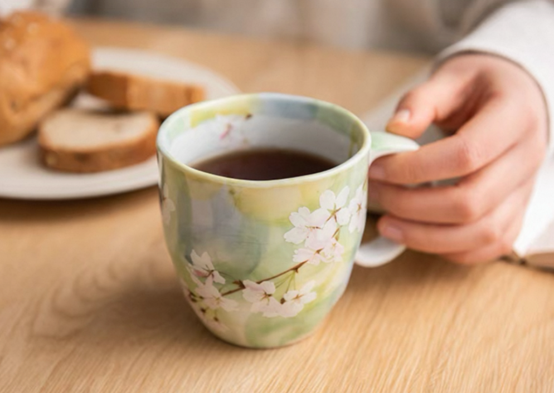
the mug rim overall length:
8.5 centimeters
the cherry blossom mug seen at <268, 222> real width:
9.8 centimeters
sensor-to-mug rim distance:
36.9 centimeters
closest to lens, the cherry blossom mug seen at <268, 222> or the slice of bread seen at <96, 139>:
the cherry blossom mug
